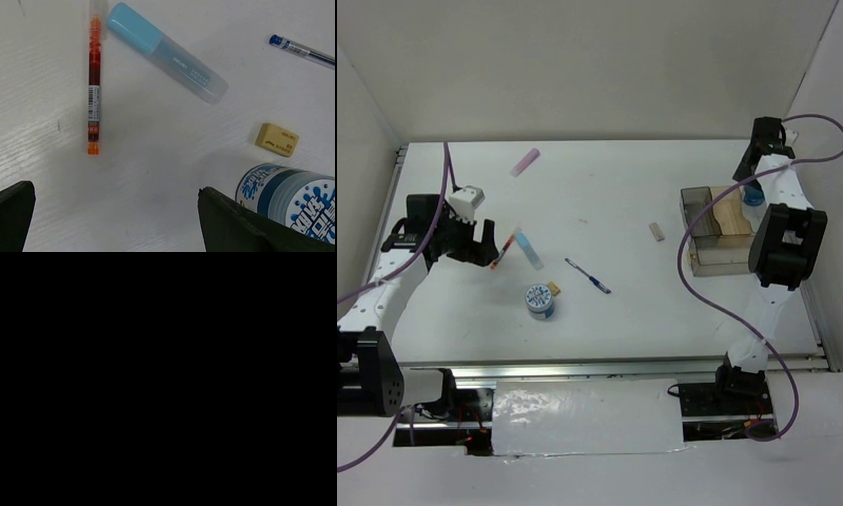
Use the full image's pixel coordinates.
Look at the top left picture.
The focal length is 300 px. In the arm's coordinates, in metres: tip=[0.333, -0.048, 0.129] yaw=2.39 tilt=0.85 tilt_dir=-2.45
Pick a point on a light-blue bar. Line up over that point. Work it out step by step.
Light-blue bar: at (166, 53)
Going straight down, the gripper lands at: (102, 170)
Gap right in the image ≈ 0.053 m
Gap up in the image ≈ 0.099 m
Image right, in the arm's axes = (cos(yaw), sin(yaw)) = (cos(2.39), sin(2.39)) = (-0.731, 0.683)
Image up, in the arm's axes = (-sin(yaw), cos(yaw)) = (-0.683, -0.731)
Move = gap right × image right + gap up × image up = 0.053 × (-0.731, 0.683) + 0.099 × (-0.683, -0.731) = (-0.106, -0.036) m
Goal = tip + move = (0.333, -0.048) + (-0.106, -0.036) = (0.227, -0.084) m
Length of the move = √((-0.106)² + (-0.036)²) = 0.112 m
Lined up already (within 0.02 m)? 0.112 ≥ 0.02, so no
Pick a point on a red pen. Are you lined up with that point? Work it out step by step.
Red pen: at (93, 77)
Going straight down, the gripper lands at: (102, 170)
Gap right in the image ≈ -0.007 m
Gap up in the image ≈ 0.078 m
Image right, in the arm's axes = (cos(yaw), sin(yaw)) = (cos(2.39), sin(2.39)) = (-0.731, 0.683)
Image up, in the arm's axes = (-sin(yaw), cos(yaw)) = (-0.683, -0.731)
Move = gap right × image right + gap up × image up = -0.007 × (-0.731, 0.683) + 0.078 × (-0.683, -0.731) = (-0.048, -0.062) m
Goal = tip + move = (0.333, -0.048) + (-0.048, -0.062) = (0.285, -0.110) m
Length of the move = √((-0.048)² + (-0.062)²) = 0.078 m
Lined up (within 0.02 m)? 0.078 ≥ 0.02, so no
